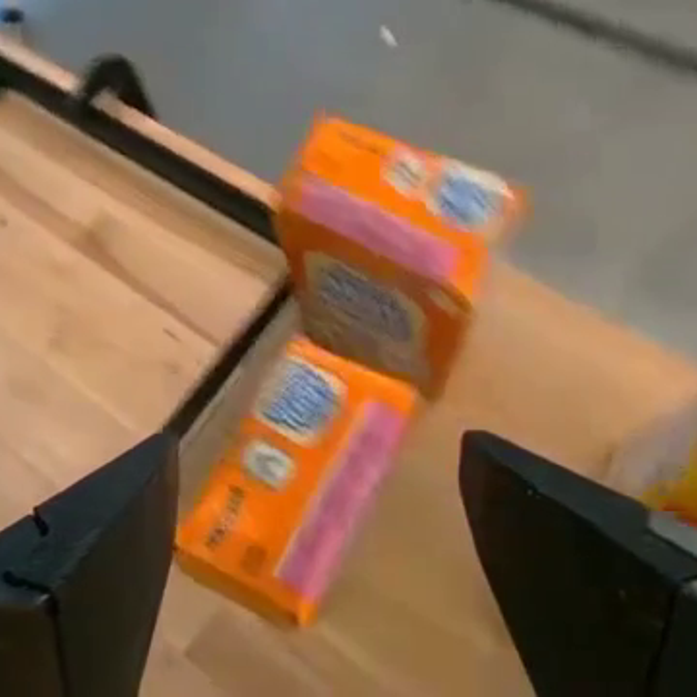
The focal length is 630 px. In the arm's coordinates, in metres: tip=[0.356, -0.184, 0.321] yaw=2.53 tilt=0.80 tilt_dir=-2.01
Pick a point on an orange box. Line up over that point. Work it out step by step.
Orange box: at (301, 471)
Where the gripper would land: (348, 514)
Offset right in the image ≈ -0.011 m
Offset up in the image ≈ 0.011 m
Image right, in the arm's axes = (cos(yaw), sin(yaw)) = (cos(2.53), sin(2.53)) = (-0.819, 0.574)
Image up, in the arm's axes = (-sin(yaw), cos(yaw)) = (-0.574, -0.819)
Move = offset right × image right + offset up × image up = -0.011 × (-0.819, 0.574) + 0.011 × (-0.574, -0.819) = (0.003, -0.015) m
Target = tip + move = (0.356, -0.184) + (0.003, -0.015) = (0.359, -0.199) m
Distance to move = √(0.003² + (-0.015)²) = 0.015 m
Lined up already (within 0.02 m)? 0.015 < 0.02, so yes
